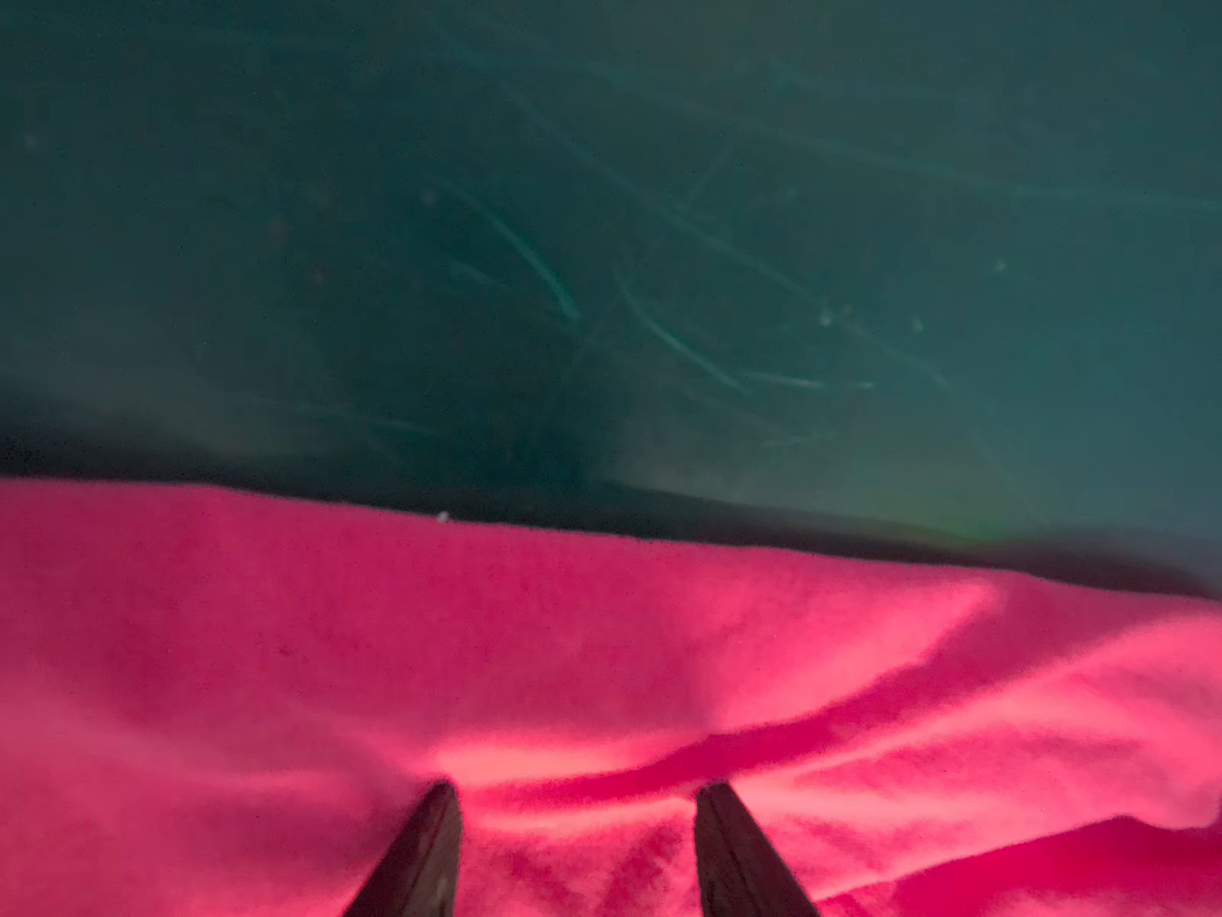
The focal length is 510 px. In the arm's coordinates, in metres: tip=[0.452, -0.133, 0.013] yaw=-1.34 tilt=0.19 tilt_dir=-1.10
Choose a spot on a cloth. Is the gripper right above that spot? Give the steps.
Cloth: pixel (251, 675)
Going straight down, the gripper lands at: (575, 782)
Error right in the image ≈ -0.046 m
Error up in the image ≈ 0.033 m
Image right, in the arm's axes = (cos(yaw), sin(yaw)) = (cos(-1.34), sin(-1.34)) = (0.229, -0.973)
Image up, in the arm's axes = (-sin(yaw), cos(yaw)) = (0.973, 0.229)
Move = error right * image right + error up * image up = -0.046 * (0.229, -0.973) + 0.033 * (0.973, 0.229) = (0.022, 0.052) m
New position = tip + move = (0.452, -0.133) + (0.022, 0.052) = (0.474, -0.081) m
Length of the move = sqrt(0.022^2 + 0.052^2) = 0.056 m
Lined up (within 0.02 m)? 0.056 >= 0.02, so no
